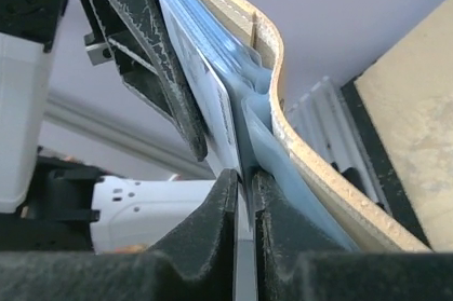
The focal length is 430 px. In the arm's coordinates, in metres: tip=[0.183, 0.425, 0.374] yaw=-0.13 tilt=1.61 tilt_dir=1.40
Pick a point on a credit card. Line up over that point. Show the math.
Credit card: pixel (203, 97)
Where the gripper would land: right of the image
Error right in the image: about 0.009 m, after correcting for the viewing angle (in raw pixels, the point is left of the landing spot)
Error up in the image: about 0.014 m
Image right, in the arm's axes = (cos(yaw), sin(yaw)) = (cos(-0.13), sin(-0.13)) = (0.992, -0.130)
Image up, in the arm's axes = (-sin(yaw), cos(yaw)) = (0.130, 0.992)
Move = error right * image right + error up * image up = 0.009 * (0.992, -0.130) + 0.014 * (0.130, 0.992) = (0.011, 0.013) m
New position = tip + move = (0.183, 0.425) + (0.011, 0.013) = (0.194, 0.438) m
Distance to move = sqrt(0.011^2 + 0.013^2) = 0.017 m
Lined up already (within 0.02 m)? 0.017 < 0.02, so yes
